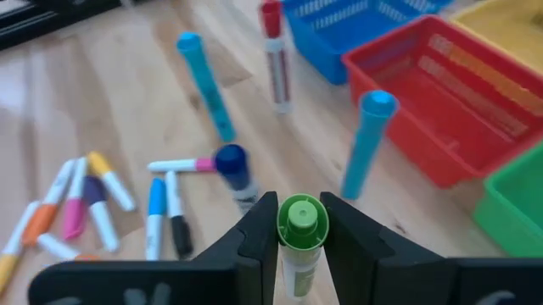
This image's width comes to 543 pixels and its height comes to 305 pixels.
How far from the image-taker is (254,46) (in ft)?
1.208

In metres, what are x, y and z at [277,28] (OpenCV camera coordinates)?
(0.004, -0.099, 0.217)

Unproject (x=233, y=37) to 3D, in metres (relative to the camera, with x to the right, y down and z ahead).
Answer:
(-0.054, -0.162, 0.383)

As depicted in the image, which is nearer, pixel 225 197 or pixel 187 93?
pixel 225 197

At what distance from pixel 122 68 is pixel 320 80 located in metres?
0.269

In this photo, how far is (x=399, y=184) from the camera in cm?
24.5

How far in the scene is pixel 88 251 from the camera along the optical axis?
0.242 m

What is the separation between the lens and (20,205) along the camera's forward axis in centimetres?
27.5

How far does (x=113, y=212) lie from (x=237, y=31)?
0.283 meters

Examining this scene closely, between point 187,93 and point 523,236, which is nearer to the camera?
point 523,236

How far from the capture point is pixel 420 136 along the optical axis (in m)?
0.213

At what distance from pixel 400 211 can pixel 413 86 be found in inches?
5.74

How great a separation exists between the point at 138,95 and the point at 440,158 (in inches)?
13.13

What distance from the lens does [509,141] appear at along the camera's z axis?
0.249 m

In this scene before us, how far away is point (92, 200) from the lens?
257 mm

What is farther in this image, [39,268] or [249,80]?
[249,80]

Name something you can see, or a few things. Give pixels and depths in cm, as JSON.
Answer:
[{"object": "red bin", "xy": [441, 110], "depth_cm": 27.8}, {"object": "dark blue marker", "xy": [235, 173], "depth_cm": 13.6}, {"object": "green-capped marker", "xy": [302, 222], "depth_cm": 8.3}]

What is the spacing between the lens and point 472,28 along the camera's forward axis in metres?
0.288
